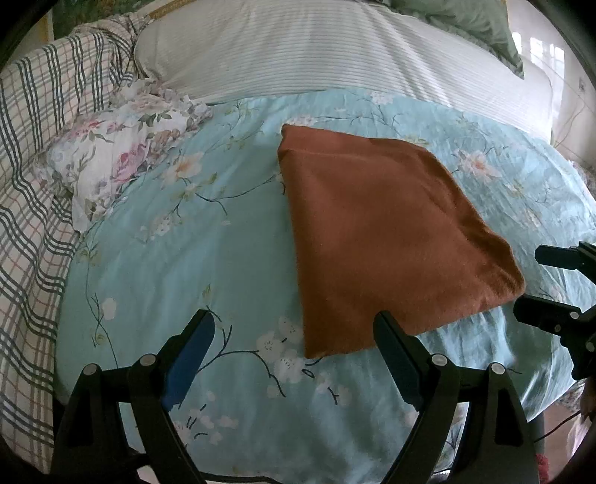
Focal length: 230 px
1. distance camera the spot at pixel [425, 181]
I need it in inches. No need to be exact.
It's roughly 10 inches from the lens.
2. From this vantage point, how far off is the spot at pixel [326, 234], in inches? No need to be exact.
That's 8 inches.
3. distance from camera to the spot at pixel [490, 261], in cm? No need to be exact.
Estimated at 18 centimetres.
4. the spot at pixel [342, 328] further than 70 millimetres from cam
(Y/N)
Y
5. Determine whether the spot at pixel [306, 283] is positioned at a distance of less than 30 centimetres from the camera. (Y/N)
Y
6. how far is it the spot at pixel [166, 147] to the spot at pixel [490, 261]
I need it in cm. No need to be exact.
Close to 61 centimetres.
